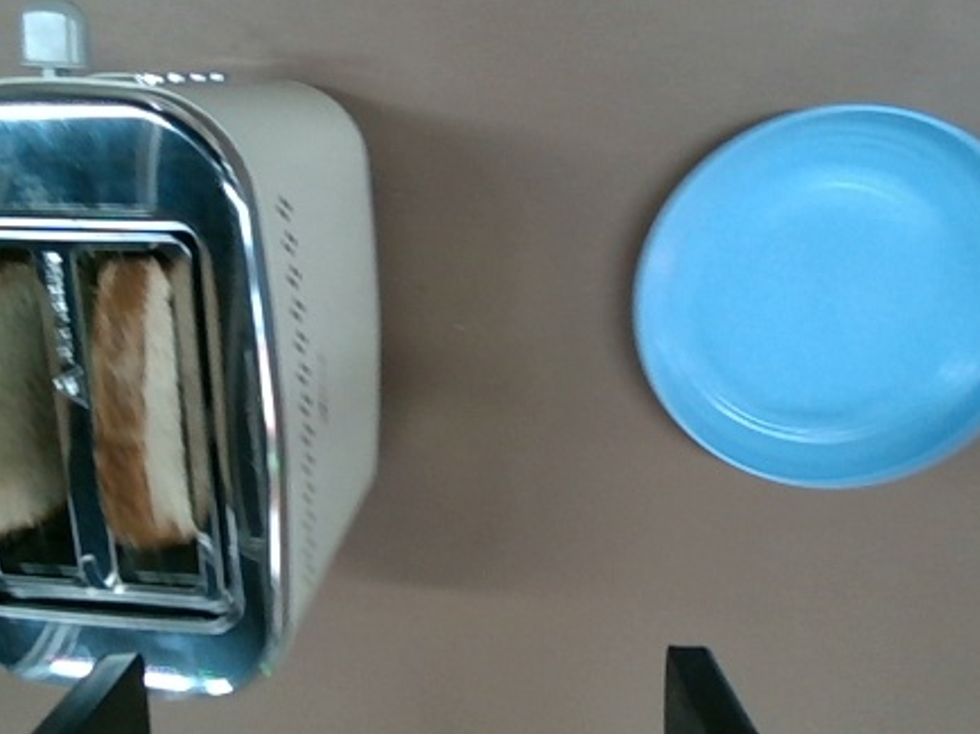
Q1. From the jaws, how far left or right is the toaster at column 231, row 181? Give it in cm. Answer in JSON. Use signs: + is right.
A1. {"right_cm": -7.1}

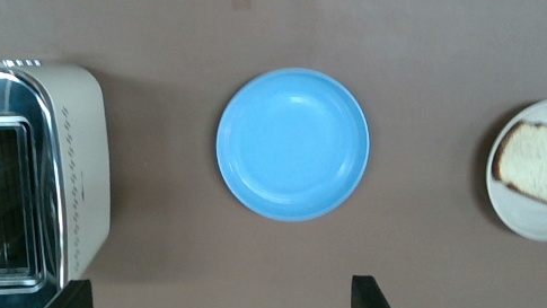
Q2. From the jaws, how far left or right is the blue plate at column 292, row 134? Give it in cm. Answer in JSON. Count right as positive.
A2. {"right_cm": 6.2}

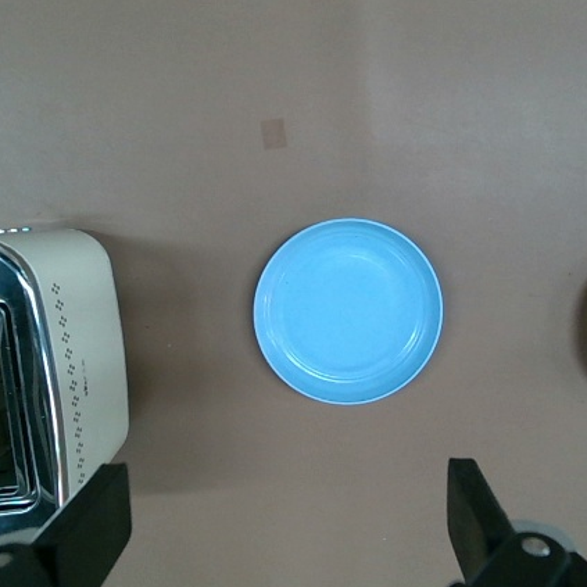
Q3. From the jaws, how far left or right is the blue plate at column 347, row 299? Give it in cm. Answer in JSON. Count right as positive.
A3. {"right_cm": 3.2}

